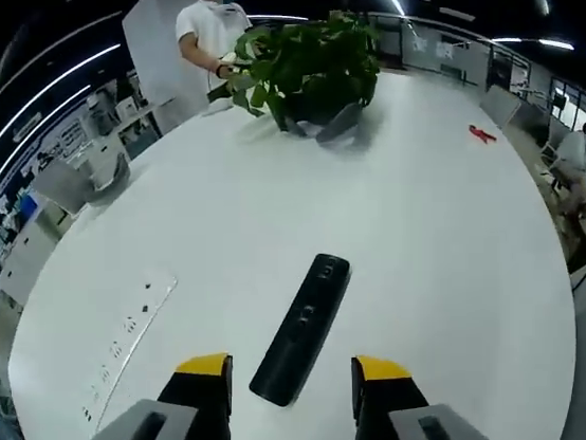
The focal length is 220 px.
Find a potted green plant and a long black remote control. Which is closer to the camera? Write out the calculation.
Potted green plant: pixel (311, 71), depth ≈ 33.7 cm
Long black remote control: pixel (284, 370), depth ≈ 16.8 cm
Comparison: 16.8 < 33.7
Closer to the camera: long black remote control
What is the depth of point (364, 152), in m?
0.37
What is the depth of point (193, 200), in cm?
35.4
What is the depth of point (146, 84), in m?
1.64
